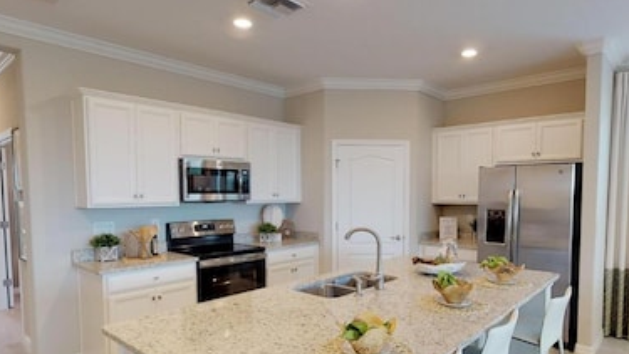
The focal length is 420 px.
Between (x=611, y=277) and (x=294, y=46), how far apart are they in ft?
11.9

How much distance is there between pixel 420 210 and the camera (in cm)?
477

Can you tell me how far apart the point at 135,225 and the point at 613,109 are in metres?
4.57

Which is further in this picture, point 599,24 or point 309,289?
point 599,24

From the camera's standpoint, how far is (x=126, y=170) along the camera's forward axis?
367 cm

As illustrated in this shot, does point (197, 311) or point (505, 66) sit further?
point (505, 66)

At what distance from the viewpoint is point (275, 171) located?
188 inches

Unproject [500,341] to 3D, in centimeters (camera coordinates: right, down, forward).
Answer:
(84, 74, 177)

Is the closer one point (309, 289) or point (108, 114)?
point (309, 289)

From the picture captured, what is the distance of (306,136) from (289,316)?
324cm

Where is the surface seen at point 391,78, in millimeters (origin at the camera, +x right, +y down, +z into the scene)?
(849, -1043, 4598)

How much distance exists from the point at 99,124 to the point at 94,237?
95 cm

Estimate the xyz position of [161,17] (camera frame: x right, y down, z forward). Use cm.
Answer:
(-106, -111, 325)

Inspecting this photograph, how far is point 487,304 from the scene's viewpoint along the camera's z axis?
2055mm

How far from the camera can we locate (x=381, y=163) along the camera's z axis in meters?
4.71

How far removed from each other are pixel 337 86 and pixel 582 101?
252cm

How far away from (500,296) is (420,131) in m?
2.79

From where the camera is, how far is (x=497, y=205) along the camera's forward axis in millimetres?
3901

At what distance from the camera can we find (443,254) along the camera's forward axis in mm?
3014

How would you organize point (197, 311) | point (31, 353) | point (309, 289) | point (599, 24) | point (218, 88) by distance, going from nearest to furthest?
point (197, 311) → point (309, 289) → point (599, 24) → point (31, 353) → point (218, 88)

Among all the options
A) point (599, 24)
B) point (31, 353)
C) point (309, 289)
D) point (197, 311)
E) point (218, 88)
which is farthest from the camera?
point (218, 88)

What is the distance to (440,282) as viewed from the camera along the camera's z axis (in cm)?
207

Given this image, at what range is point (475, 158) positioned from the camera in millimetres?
4557
